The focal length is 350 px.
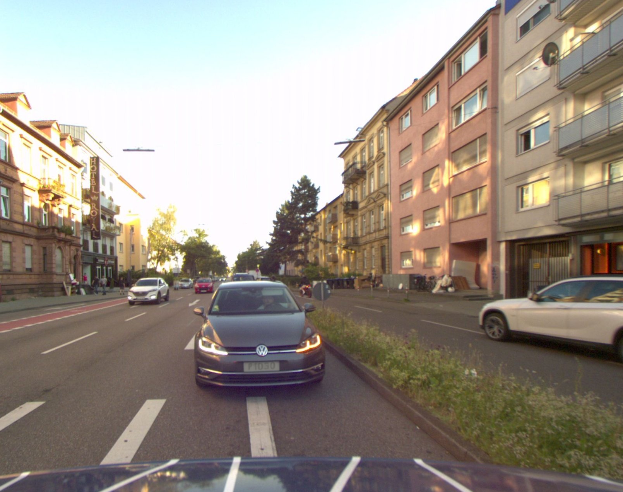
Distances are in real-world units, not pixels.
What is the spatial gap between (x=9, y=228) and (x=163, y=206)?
32.9 meters

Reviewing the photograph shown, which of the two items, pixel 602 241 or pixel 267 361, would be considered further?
pixel 602 241

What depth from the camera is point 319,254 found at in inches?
2435

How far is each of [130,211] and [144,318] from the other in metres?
44.6

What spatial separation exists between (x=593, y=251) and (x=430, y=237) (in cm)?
1132

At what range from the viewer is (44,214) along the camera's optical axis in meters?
26.2

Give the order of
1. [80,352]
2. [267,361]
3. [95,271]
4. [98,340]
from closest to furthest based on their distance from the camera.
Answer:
[267,361]
[80,352]
[98,340]
[95,271]

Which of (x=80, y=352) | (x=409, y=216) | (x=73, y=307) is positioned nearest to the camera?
(x=80, y=352)

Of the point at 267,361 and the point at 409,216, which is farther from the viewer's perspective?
the point at 409,216

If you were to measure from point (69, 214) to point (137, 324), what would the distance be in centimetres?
2514

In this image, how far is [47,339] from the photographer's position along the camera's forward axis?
8.69m

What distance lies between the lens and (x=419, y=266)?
29.7 m

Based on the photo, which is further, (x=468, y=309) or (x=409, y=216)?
(x=409, y=216)

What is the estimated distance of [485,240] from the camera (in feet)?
75.2

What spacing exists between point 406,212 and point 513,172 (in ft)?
37.5

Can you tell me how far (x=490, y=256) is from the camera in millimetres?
21602

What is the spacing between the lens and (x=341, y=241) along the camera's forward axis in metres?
48.8

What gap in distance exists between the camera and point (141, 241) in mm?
47378

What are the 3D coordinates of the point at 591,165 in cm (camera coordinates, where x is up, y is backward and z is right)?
(310, -1754, 1094)

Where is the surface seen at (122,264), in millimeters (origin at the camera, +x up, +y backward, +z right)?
(-2394, -44373, -26300)

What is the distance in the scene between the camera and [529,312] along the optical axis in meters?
8.38

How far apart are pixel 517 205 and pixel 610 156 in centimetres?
409

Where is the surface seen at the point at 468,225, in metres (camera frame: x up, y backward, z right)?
(1.06, -23.64, 8.86)
